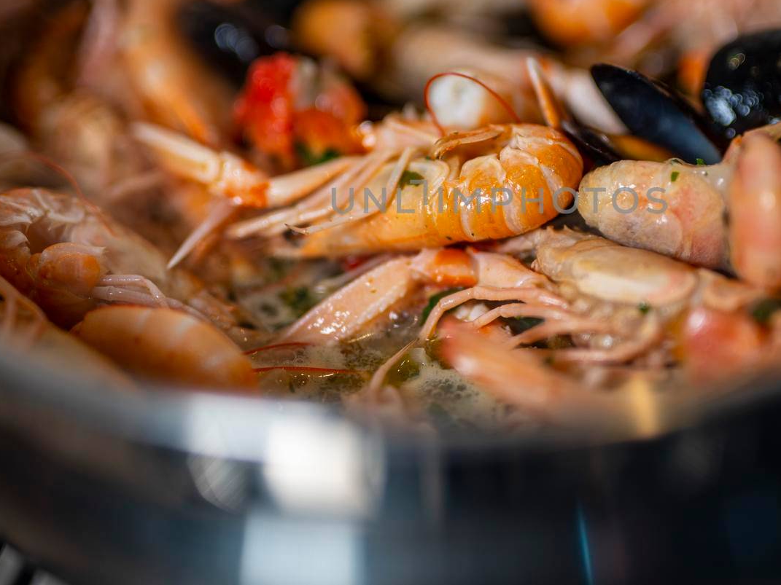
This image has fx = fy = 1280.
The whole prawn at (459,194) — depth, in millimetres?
312 millimetres

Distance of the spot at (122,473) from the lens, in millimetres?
244 millimetres

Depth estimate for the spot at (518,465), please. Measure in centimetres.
22.8 centimetres

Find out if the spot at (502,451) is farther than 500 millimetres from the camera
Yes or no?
No

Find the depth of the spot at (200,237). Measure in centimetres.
34.2 centimetres

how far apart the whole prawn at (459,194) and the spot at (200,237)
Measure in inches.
3.0 inches

